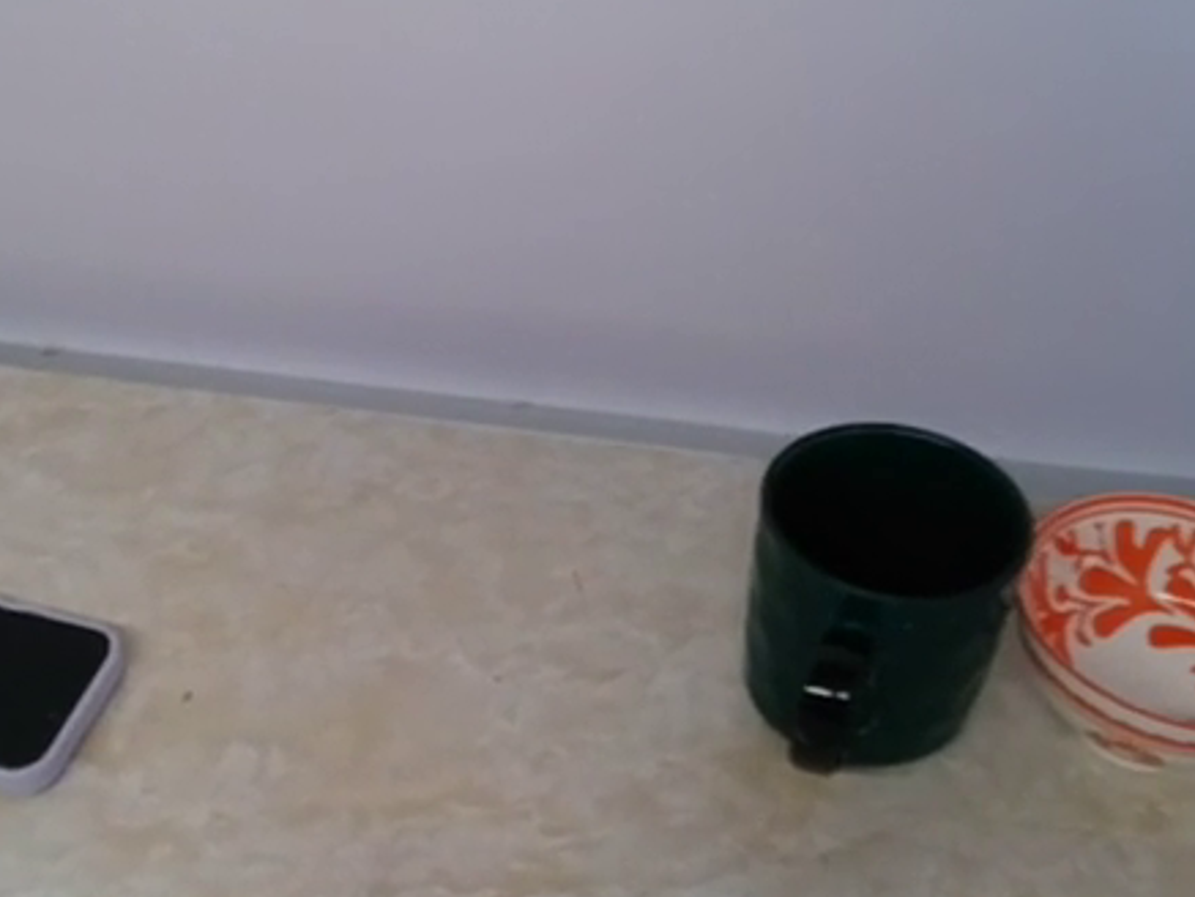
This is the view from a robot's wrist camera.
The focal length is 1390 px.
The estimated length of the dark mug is 114 millimetres.
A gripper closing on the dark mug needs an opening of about 79 millimetres.
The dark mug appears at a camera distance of 470 millimetres.
